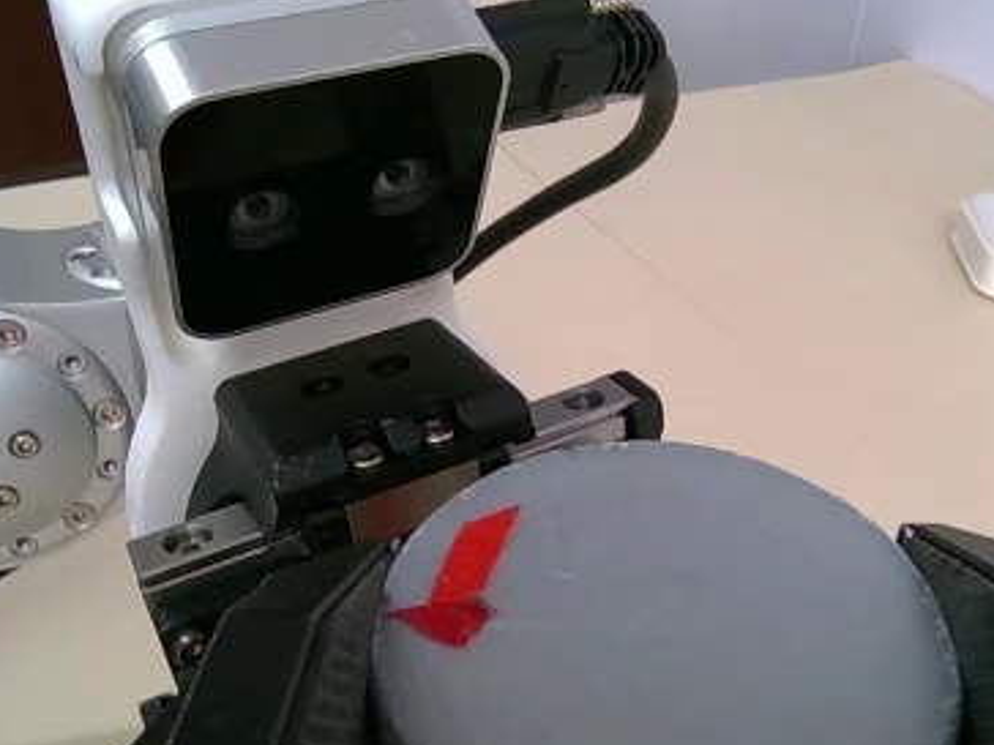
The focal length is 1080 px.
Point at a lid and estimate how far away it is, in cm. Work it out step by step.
Position in the image: (654, 667)
Endpoints: (375, 694), (957, 694)
Size in the image = 957 - 375 = 582 px
Physical size ~ 4.5 cm
Depth = focal length * physical size / size in the image = 1080 * 4.5 / 582 = 8.4 cm
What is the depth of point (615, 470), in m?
0.104
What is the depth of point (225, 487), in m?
0.154
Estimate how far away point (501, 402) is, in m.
0.148
